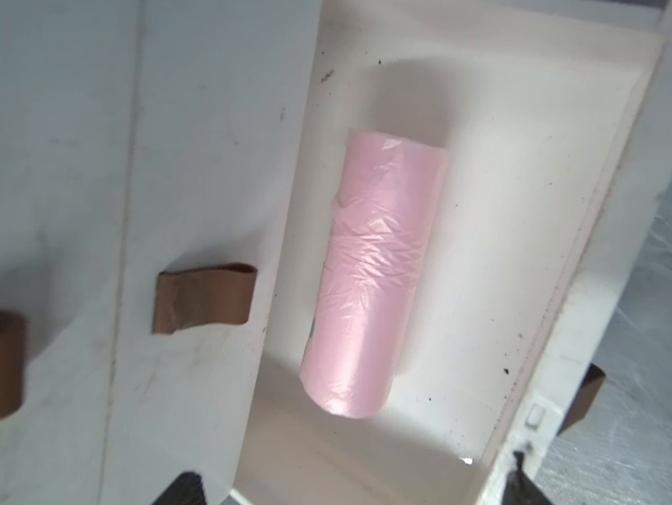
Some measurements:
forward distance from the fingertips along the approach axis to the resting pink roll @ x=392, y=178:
11.7 centimetres.
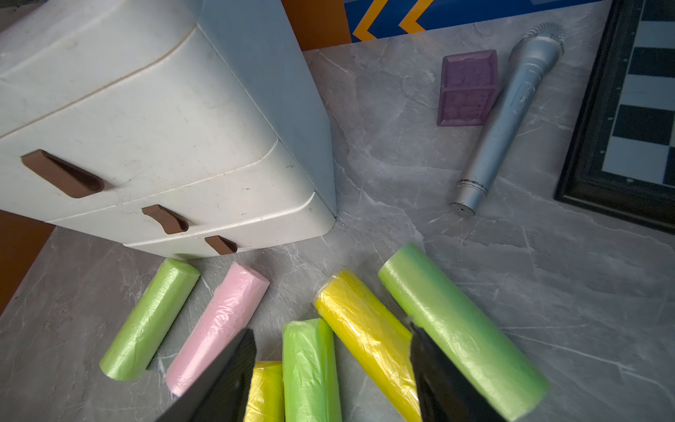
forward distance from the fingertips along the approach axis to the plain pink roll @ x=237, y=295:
13.0 centimetres.
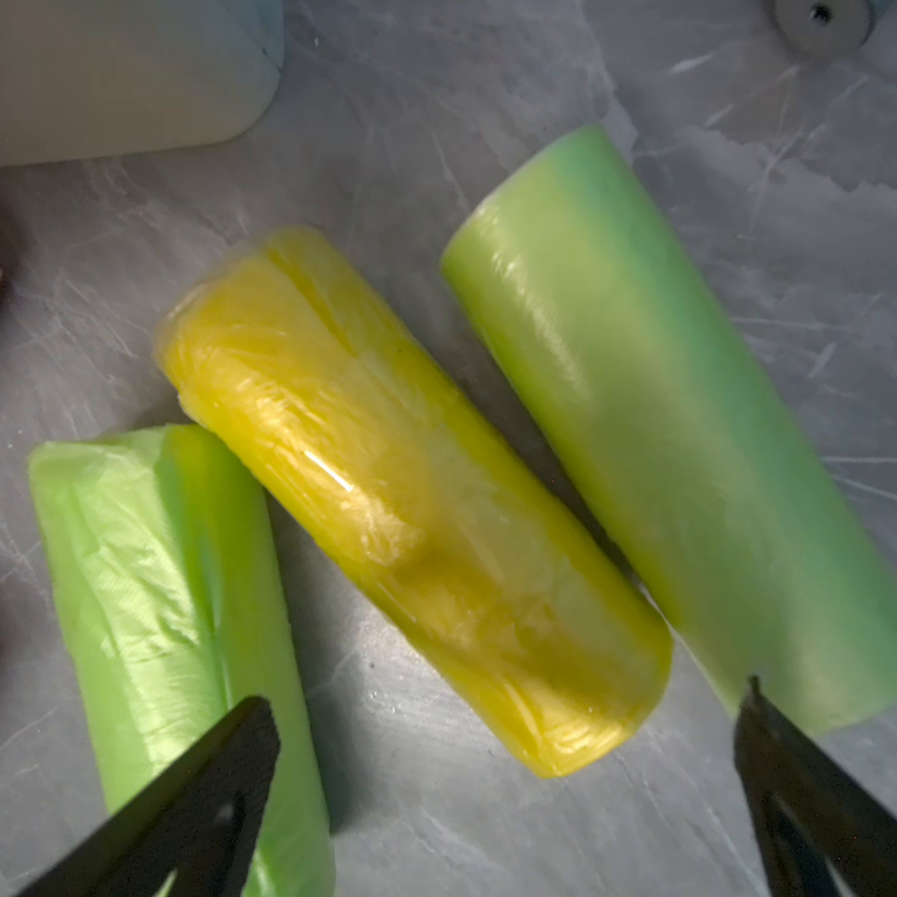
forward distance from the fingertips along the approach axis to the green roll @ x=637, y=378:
3.7 centimetres.
